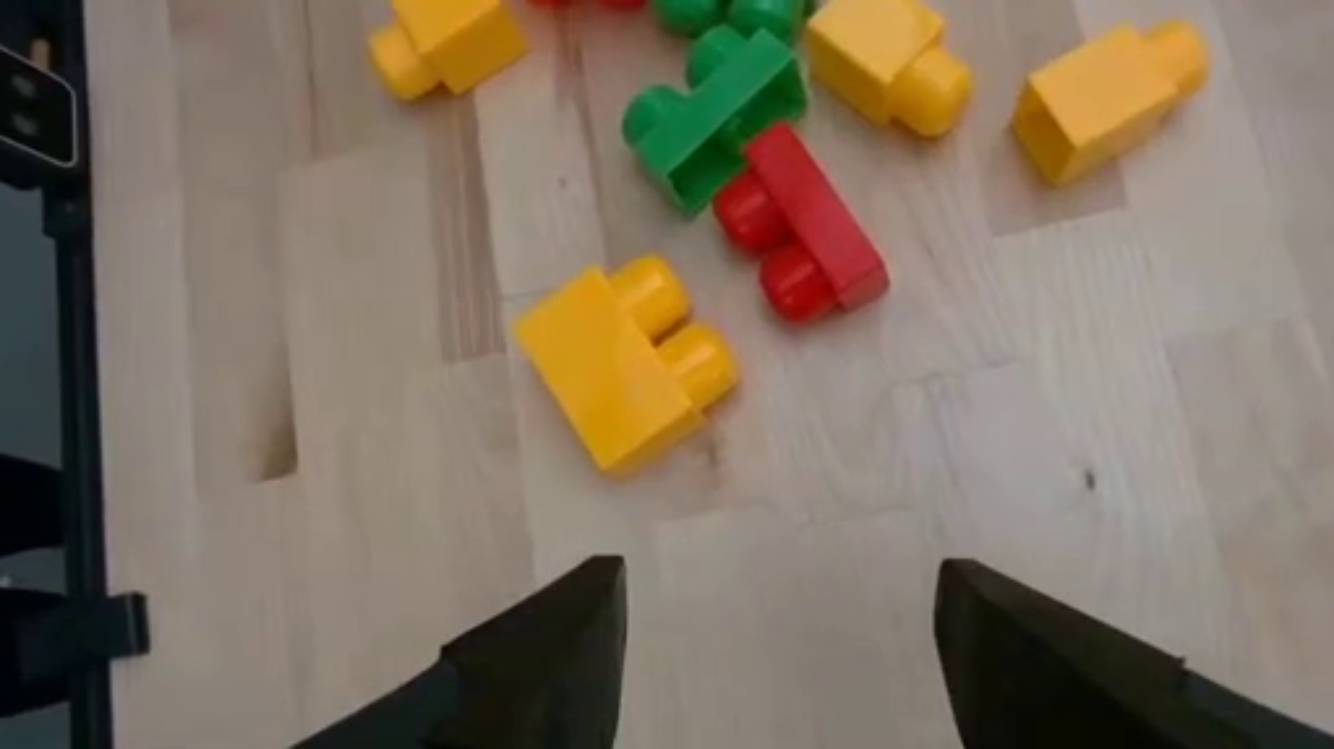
Prompt: The smaller yellow block at pixel 1105,92 width? (in centimetres) No need to be exact. Write numbers in words.
Response: four centimetres

Prompt: Depth to the yellow two-stud block at pixel 450,43, please. (in centimetres) No need to be exact. Write numbers in words.
Response: thirty-two centimetres

Prompt: Work out how far the smaller yellow block at pixel 1105,92 is from the camera's viewpoint. (in centimetres) No need to be exact. Write numbers in words.
Response: twenty-seven centimetres

